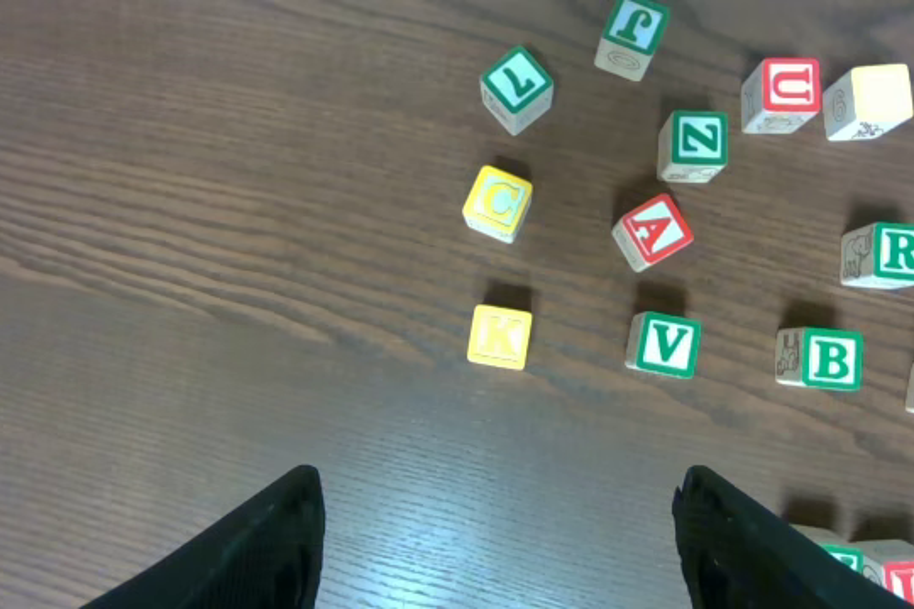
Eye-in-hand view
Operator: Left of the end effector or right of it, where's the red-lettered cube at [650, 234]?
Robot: Right
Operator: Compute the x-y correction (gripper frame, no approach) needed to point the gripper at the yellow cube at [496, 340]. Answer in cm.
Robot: 0.1 cm to the right, 7.1 cm down
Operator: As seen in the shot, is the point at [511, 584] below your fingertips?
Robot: Yes
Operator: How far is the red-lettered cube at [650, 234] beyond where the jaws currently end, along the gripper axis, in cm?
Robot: Approx. 20.5 cm
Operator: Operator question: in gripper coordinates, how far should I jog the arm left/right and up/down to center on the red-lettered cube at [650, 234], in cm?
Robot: 8.2 cm to the right, 2.1 cm down
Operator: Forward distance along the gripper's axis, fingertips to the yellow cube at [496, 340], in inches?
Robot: Approx. 7.0 in
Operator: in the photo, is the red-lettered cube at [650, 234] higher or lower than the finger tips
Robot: Higher
